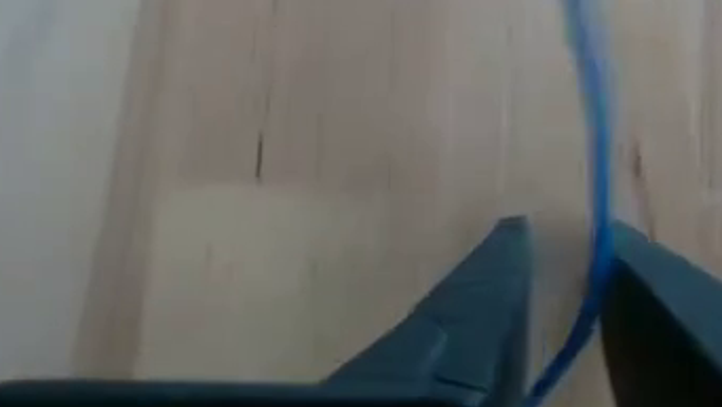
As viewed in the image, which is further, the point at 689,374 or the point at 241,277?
the point at 241,277

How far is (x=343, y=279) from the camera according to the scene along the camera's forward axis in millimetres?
110

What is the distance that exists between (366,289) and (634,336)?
0.045 m

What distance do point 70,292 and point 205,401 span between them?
83 mm

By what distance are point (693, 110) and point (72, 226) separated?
10.2 cm

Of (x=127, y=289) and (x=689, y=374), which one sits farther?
(x=127, y=289)

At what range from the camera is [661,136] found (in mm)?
108

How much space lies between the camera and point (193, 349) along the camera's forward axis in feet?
0.373

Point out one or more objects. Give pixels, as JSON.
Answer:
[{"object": "thin blue cord", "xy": [585, 72]}]

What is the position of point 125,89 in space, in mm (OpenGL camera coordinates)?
(-36, 18, -112)

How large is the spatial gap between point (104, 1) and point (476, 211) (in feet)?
0.222

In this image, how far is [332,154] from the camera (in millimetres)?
110

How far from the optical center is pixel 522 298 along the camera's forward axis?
0.081m

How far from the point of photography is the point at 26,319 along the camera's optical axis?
0.378 ft

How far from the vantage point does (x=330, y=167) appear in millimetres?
110

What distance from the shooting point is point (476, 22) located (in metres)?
0.110

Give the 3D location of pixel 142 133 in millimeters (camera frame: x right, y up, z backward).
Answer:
(-33, 11, -112)
